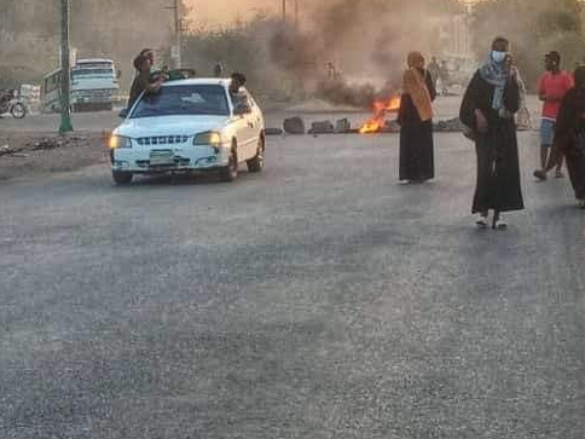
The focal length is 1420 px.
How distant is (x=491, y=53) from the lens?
48.0 ft

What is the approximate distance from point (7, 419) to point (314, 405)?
60.0 inches

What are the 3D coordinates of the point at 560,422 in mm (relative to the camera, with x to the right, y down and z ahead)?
(1263, 961, 6846)

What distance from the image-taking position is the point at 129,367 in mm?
7990

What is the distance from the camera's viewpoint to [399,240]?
536 inches

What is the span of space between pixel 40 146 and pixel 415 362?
25.1 metres

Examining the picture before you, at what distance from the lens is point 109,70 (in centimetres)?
6002

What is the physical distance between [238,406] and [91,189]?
13.4 m

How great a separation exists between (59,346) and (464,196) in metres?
10.0

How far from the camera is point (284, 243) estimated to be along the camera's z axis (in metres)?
13.5

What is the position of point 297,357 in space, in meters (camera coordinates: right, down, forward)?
(0.03, 0.80, 8.32)

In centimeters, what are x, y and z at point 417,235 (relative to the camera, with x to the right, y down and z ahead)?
(122, 15, 1400)

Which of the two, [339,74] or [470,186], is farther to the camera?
[339,74]

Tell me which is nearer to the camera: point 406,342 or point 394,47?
point 406,342

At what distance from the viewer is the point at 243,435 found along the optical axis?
6547mm

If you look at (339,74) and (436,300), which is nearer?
(436,300)

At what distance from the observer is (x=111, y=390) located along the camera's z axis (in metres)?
7.41

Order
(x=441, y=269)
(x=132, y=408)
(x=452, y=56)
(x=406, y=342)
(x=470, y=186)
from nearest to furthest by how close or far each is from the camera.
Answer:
(x=132, y=408), (x=406, y=342), (x=441, y=269), (x=470, y=186), (x=452, y=56)

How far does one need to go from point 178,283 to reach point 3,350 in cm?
268

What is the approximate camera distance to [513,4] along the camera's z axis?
7601 cm

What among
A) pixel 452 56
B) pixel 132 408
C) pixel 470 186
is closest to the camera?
pixel 132 408

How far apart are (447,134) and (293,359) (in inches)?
1052

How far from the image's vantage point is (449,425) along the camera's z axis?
679 cm
